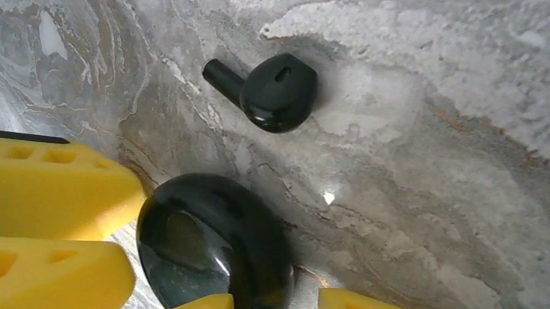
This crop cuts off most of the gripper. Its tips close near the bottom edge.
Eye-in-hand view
Seen from the gripper's frame, the fingertips reach the small black earbud at [275, 97] by moving 0cm to the left, 5cm up and 1cm forward.
